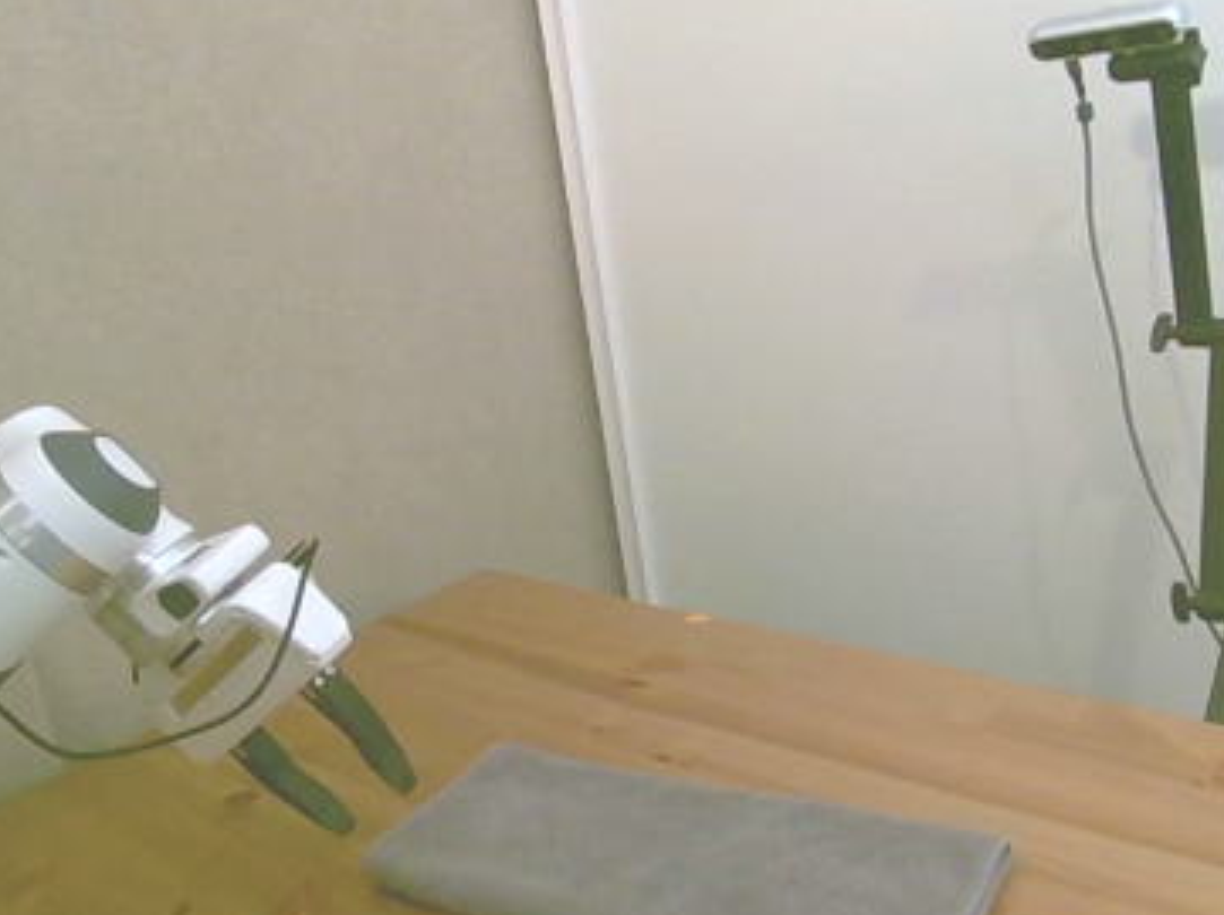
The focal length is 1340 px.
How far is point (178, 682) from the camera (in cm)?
91.7
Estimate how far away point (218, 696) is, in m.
0.902
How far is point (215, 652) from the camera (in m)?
0.884
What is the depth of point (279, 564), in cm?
86.3
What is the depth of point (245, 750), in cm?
93.3
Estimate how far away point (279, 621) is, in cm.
83.4
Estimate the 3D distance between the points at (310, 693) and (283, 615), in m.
0.066
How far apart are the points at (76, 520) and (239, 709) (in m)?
0.196
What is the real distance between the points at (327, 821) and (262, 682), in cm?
12.7
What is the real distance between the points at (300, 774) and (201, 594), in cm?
17.9
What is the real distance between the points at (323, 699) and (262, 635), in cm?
5.9
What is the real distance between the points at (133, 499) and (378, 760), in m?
0.232
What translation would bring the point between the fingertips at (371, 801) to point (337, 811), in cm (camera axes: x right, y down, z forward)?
-2.9, 1.4, 2.3
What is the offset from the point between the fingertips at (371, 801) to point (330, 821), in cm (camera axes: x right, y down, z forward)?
-3.2, 1.9, 1.6
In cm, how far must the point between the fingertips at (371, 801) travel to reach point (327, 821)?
4.1
